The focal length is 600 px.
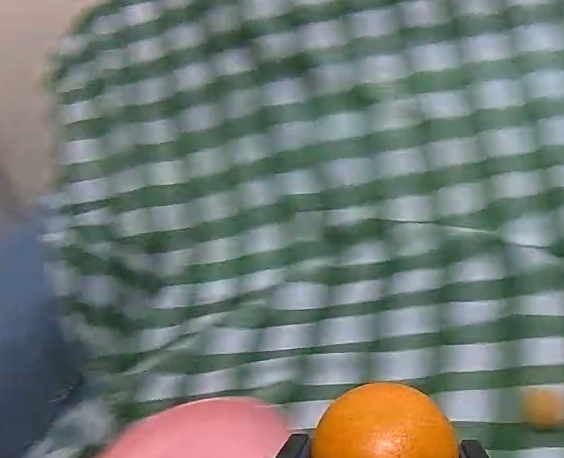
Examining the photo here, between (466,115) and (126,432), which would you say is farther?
(466,115)

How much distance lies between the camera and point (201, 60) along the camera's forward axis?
76.4 centimetres

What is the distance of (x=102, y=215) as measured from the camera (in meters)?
0.73

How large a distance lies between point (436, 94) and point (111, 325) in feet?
1.47

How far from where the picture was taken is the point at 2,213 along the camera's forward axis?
116.1cm

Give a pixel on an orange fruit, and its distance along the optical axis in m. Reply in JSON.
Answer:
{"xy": [385, 456], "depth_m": 0.117}

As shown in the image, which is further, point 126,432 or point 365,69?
point 365,69

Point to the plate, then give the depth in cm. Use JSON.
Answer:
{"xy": [199, 448], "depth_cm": 46.6}

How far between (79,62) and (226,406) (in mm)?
557

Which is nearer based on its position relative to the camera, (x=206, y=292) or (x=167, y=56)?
(x=206, y=292)

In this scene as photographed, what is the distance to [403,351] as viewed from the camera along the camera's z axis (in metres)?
0.50

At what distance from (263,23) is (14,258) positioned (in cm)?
40.2

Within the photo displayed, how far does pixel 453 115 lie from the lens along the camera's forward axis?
2.126 ft

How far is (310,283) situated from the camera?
638 mm

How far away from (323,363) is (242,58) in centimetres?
40.8

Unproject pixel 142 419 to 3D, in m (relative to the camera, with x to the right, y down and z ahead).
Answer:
(-0.136, 0.174, 0.541)

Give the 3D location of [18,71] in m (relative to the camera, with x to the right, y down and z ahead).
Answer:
(-0.525, -0.317, 1.083)

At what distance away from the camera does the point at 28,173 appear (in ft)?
3.91

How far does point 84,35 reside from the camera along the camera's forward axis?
2.662 ft
